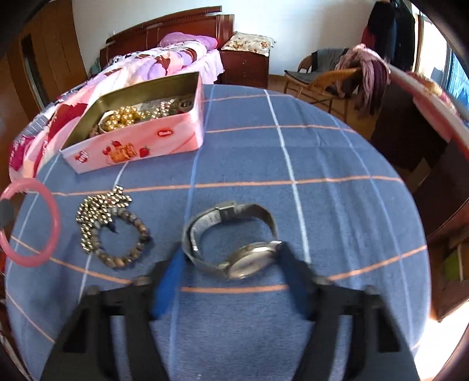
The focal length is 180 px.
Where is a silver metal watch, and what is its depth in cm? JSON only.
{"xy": [249, 258], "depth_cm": 10.1}
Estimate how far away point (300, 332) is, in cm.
8.4
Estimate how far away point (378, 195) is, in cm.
13.4
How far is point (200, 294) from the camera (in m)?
0.107
